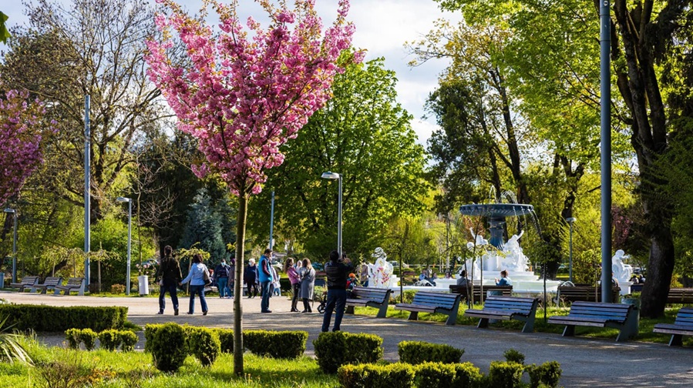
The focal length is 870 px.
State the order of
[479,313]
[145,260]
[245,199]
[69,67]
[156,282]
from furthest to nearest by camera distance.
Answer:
1. [145,260]
2. [156,282]
3. [69,67]
4. [479,313]
5. [245,199]

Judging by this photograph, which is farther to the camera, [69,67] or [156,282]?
[156,282]

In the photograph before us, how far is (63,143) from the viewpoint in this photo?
42.3m

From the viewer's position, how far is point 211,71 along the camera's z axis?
1063 cm

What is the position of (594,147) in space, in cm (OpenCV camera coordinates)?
(807, -152, 2833)

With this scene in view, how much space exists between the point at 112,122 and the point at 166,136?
4998 mm

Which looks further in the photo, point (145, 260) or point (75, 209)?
point (145, 260)

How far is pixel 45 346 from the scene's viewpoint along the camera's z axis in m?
13.8

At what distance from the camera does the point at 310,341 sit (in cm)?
1619

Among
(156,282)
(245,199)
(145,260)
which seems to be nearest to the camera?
(245,199)

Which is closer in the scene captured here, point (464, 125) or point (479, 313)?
point (479, 313)

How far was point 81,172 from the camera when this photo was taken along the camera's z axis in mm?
41719

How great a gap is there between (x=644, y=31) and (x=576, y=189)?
2585cm

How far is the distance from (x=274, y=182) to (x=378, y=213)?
569cm

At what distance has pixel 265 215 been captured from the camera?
4916cm

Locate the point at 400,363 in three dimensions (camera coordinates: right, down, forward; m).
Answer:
(0.60, 1.90, 9.73)

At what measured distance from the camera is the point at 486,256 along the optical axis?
39.5 m

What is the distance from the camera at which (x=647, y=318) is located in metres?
21.5

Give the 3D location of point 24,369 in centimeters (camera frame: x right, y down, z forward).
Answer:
(-412, 224, 1115)

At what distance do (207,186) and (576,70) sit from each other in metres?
36.6

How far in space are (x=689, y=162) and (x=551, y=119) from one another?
1053 cm

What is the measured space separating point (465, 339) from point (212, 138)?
8.30 metres

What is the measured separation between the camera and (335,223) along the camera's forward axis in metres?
44.5
